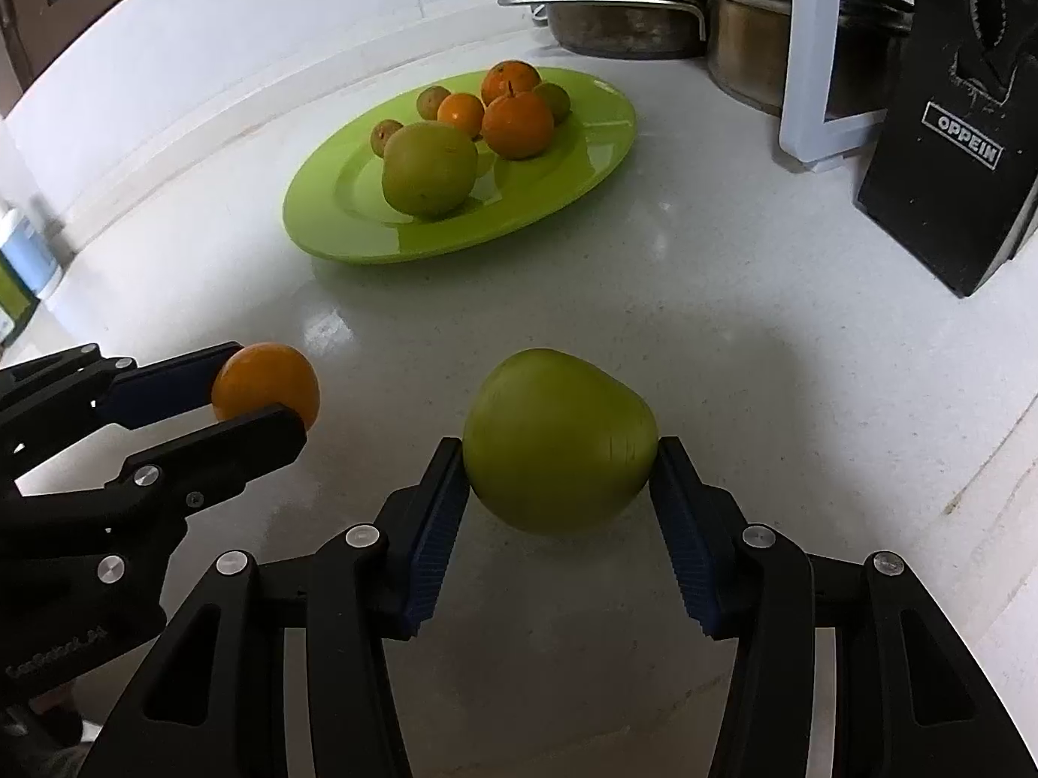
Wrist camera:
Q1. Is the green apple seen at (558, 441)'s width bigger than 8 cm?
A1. no

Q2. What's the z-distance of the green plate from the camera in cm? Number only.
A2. 23.3

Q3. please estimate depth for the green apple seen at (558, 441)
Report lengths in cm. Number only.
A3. 9.6

